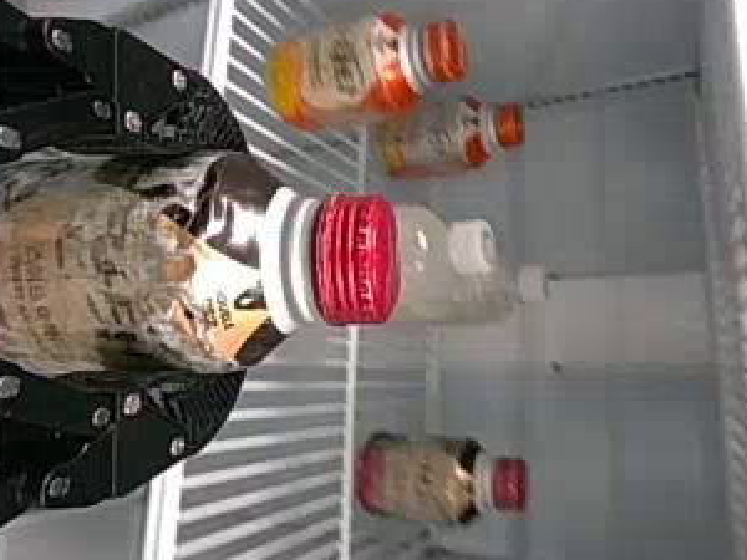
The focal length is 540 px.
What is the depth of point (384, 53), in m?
0.328
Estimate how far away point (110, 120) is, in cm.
12.4
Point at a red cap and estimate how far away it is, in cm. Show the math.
Position in the image: (354, 242)
Edge pixels: (357, 195), (357, 322)
Apparent span = 322 - 195 = 127 px
Actual span ≈ 3.8 cm
Depth = focal length × actual span / apparent span = 540 × 3.8 / 127 = 16.2 cm
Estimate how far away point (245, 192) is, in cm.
15.2
